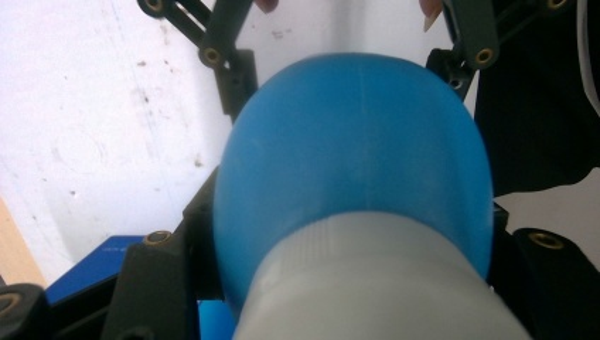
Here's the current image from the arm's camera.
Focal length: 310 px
- depth check: the spot at pixel column 375, row 319 beyond the spot at pixel column 463, row 126?
Options: No | Yes
- No
- Please report the distance between the lens and the spot at pixel column 425, row 166.
Options: 7.5cm | 5.2cm
- 7.5cm
- Length of the straight line joining the spot at pixel column 375, row 319 and the spot at pixel column 463, row 126?
Options: 3.1cm | 21.1cm | 5.8cm | 11.1cm
- 5.8cm
- camera to the spot at pixel column 65, row 172 distance pls
Options: 18.6cm | 32.7cm | 6.0cm | 10.6cm
- 32.7cm
- If I'm looking through this camera, how far away is the spot at pixel column 33, row 268?
Options: 20.7cm | 39.2cm | 10.9cm
- 39.2cm
